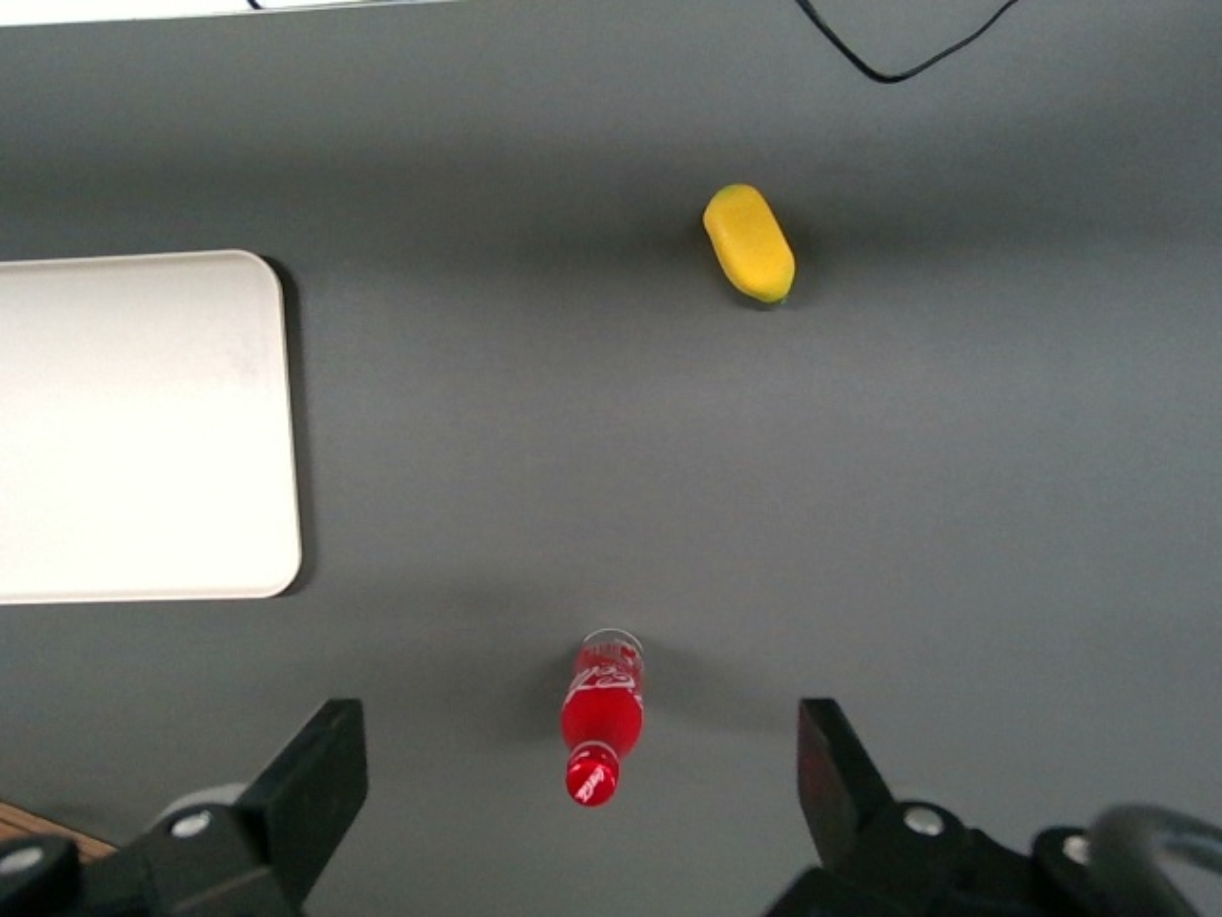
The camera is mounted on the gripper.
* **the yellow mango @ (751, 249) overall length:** 8.7 cm
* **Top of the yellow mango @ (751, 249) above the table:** 4.8 cm
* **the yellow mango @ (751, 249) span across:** 4.6 cm
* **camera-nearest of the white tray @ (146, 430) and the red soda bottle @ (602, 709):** the red soda bottle
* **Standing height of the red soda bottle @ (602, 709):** 18.6 cm
